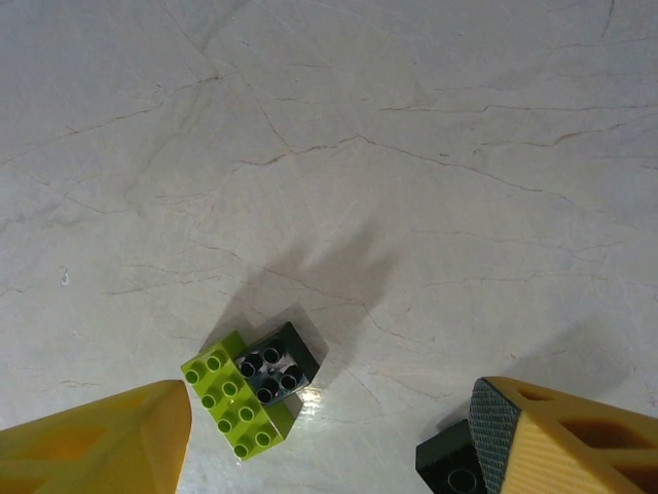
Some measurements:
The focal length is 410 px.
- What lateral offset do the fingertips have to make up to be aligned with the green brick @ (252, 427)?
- 0.041 m left
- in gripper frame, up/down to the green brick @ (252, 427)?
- 0.111 m down
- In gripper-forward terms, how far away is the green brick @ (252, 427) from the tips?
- 0.085 m
